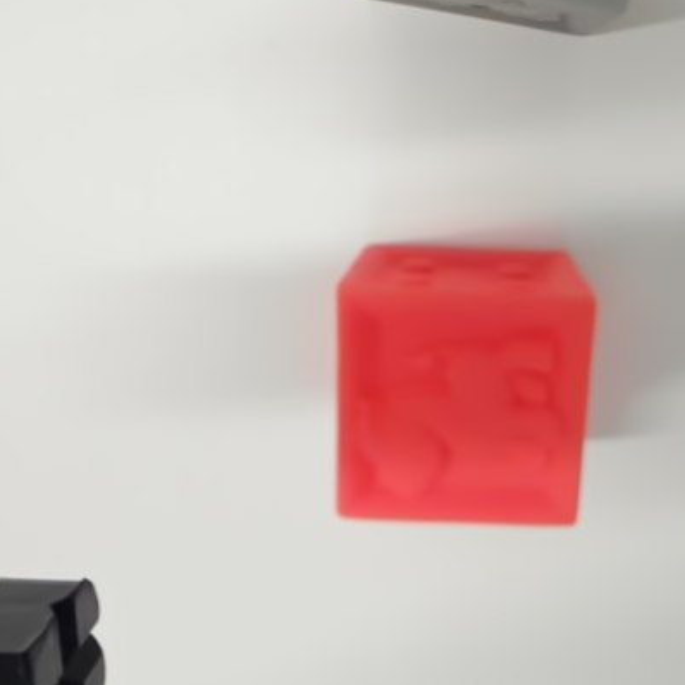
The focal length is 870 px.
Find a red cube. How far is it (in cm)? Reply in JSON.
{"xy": [463, 341], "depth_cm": 18.4}
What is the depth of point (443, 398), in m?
0.187
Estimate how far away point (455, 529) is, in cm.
25.5
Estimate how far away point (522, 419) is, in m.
0.188
